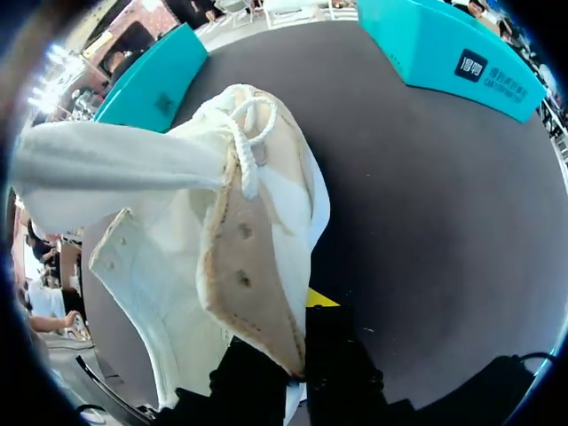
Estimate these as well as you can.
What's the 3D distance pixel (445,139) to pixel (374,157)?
Measured point to point, pixel (445,139) and pixel (374,157) are 0.11 metres apart.
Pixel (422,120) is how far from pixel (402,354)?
The actual distance between pixel (402,354) and pixel (422,120) is close to 0.27 metres.
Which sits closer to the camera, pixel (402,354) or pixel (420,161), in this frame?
Looking at pixel (402,354) and pixel (420,161), the camera sits closer to pixel (402,354).
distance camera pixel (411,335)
The depth of pixel (411,335) is 0.13 metres.
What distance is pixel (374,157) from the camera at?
Measured from the camera, pixel (374,157) is 0.18 metres away.
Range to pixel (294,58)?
Pixel (294,58) lies at roughly 0.24 metres from the camera.
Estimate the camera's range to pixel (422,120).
The estimated depth of pixel (422,120) from the camera is 0.17 metres.
